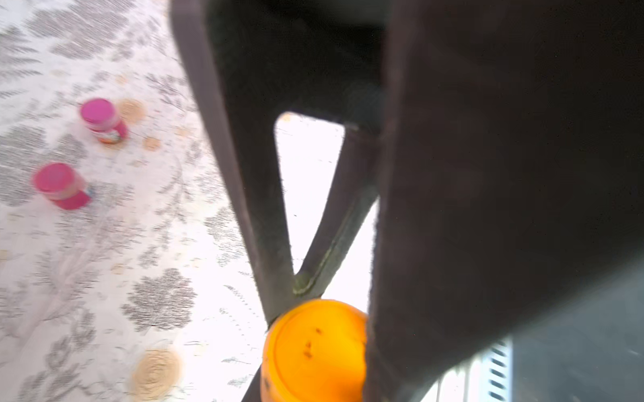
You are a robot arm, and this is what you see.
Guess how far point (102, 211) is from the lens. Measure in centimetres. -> approx. 29.0 centimetres
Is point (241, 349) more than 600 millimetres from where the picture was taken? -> no
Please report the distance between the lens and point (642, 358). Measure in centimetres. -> approx. 32.9 centimetres
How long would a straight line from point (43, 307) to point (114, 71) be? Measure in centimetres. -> approx. 28.0 centimetres
